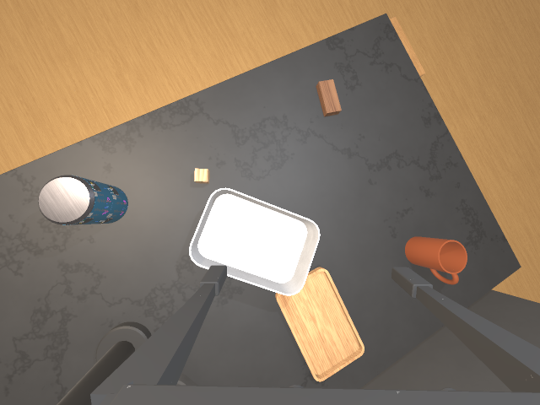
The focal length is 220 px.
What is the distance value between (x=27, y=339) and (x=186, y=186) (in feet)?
1.27

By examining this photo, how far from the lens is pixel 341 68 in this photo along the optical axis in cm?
52.1

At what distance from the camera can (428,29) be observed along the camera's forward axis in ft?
5.52

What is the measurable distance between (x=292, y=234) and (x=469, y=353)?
1.780ft

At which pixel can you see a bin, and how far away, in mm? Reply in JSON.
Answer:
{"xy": [255, 241], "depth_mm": 459}

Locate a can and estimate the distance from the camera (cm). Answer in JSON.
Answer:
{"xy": [81, 202], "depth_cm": 32.1}

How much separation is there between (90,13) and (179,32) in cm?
51.8

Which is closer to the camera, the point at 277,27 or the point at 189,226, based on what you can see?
the point at 189,226

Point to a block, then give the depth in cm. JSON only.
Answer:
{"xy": [328, 98], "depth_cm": 49.1}

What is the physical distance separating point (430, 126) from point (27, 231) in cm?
89.3

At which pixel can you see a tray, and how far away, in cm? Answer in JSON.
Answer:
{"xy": [321, 325], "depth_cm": 46.7}

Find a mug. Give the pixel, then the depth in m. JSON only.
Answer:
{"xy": [429, 256], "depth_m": 0.445}

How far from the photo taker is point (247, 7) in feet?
4.86

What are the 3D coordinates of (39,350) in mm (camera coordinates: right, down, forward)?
(-414, 265, 393)

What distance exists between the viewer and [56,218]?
1.032ft

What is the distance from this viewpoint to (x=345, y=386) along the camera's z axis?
46.8 centimetres

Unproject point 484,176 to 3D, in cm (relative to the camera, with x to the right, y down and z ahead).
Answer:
(162.8, -19.5, 166.1)

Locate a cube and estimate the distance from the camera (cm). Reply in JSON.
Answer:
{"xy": [202, 175], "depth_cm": 43.1}

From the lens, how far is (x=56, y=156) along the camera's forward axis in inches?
16.51

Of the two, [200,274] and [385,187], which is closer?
[200,274]

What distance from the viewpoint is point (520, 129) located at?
1.74 m

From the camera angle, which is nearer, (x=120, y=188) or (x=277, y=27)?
(x=120, y=188)

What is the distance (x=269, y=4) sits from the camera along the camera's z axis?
4.945 ft
